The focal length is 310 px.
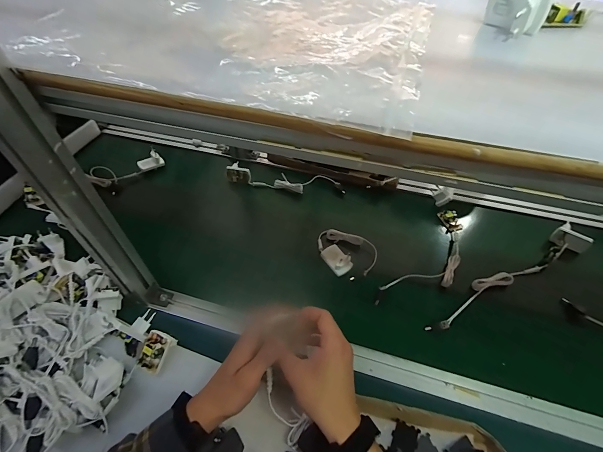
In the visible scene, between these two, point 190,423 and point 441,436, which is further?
point 441,436

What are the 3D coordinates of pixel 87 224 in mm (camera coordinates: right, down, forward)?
(-287, -2, 419)

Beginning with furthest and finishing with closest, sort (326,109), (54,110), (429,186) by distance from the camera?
(429,186) > (54,110) > (326,109)

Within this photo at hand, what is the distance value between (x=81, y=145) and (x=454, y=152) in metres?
0.997

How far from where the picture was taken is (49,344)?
46.5 centimetres

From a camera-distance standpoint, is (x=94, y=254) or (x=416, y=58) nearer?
(x=416, y=58)

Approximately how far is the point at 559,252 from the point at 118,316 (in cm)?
83.5

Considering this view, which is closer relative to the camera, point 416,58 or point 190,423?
point 416,58

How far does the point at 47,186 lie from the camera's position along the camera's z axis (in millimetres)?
353

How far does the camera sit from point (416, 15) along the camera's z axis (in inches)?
14.08

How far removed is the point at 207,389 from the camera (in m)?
0.390

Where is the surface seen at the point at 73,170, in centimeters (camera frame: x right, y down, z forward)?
(-26.9, -6.6, 37.0)

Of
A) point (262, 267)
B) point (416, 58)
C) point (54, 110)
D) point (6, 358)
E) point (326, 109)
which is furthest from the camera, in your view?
point (262, 267)

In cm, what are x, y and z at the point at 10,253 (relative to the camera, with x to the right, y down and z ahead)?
(-49.6, 4.7, 53.3)

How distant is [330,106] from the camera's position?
239 millimetres

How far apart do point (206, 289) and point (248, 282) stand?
0.142m

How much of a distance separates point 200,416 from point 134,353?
195 millimetres

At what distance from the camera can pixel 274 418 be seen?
0.439 meters

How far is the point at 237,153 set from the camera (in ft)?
2.680

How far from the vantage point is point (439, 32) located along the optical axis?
0.336 m

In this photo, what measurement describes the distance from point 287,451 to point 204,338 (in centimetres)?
22.3

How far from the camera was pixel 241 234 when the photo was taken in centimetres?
107.4

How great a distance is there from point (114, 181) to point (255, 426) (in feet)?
2.127
